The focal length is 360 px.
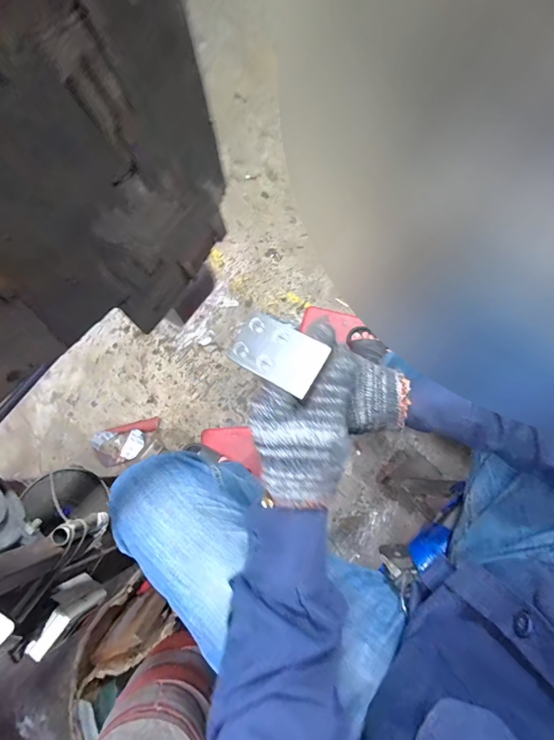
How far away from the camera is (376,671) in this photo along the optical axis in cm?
34.5

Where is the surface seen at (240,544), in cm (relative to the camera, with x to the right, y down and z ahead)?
(-3.9, 18.7, 38.9)

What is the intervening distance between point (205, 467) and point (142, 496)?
9.2 centimetres

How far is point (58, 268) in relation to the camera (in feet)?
0.62

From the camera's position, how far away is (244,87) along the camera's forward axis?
1.57 metres

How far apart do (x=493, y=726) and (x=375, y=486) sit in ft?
3.09

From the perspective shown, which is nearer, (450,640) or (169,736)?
(450,640)

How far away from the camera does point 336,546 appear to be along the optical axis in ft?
3.51

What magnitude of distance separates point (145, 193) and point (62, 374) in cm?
126.2

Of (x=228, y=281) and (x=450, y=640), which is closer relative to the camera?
(x=450, y=640)

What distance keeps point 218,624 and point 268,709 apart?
102 millimetres

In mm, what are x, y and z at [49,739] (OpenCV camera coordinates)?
(-623, 1011, 996)

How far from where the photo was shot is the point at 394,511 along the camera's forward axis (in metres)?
1.09

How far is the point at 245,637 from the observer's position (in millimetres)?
291

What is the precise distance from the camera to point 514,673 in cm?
24.2

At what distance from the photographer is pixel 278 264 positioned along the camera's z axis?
4.371 feet

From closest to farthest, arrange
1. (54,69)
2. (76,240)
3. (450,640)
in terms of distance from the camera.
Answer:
(54,69) < (76,240) < (450,640)

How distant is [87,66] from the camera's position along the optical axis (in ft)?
0.51

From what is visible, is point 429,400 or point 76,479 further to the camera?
point 76,479

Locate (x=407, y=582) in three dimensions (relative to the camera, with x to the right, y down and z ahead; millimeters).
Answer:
(144, 235, 402)

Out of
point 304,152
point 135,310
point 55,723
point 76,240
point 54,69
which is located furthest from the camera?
point 304,152

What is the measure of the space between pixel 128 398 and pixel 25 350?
1.08 meters

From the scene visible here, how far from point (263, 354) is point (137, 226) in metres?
0.14
